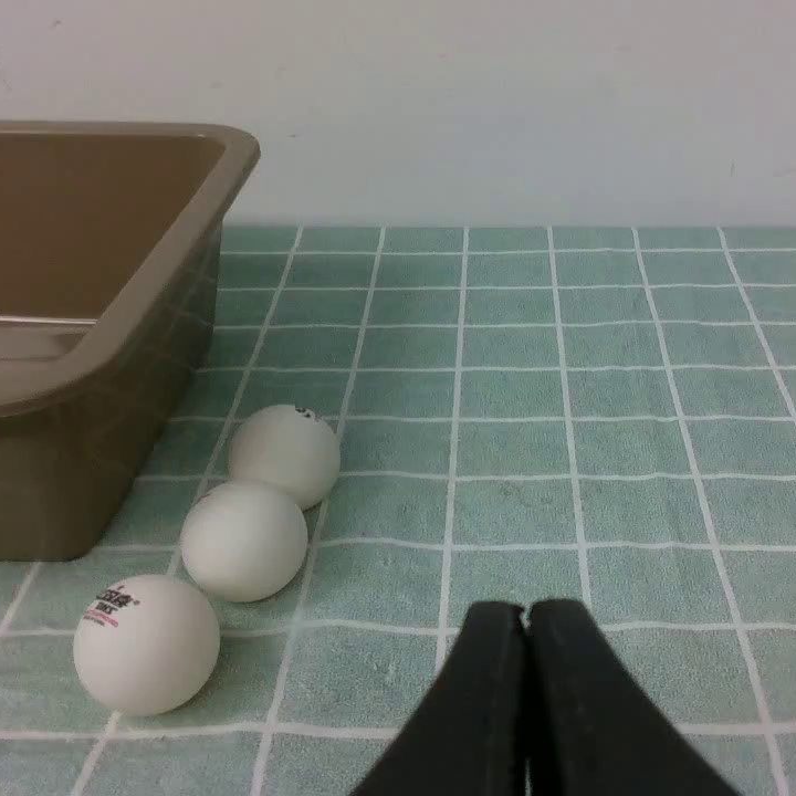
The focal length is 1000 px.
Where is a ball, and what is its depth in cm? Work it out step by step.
Pixel: (149, 634)
Edges: (146, 575), (146, 714)
Apparent span = 714 - 575 = 139 px
Physical span ~ 3.9 cm
Distance from the camera = focal length * physical span / apparent span = 1000 * 3.9 / 139 = 28.1 cm
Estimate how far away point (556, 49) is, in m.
0.531
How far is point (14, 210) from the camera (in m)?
0.468
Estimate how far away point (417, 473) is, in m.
0.394
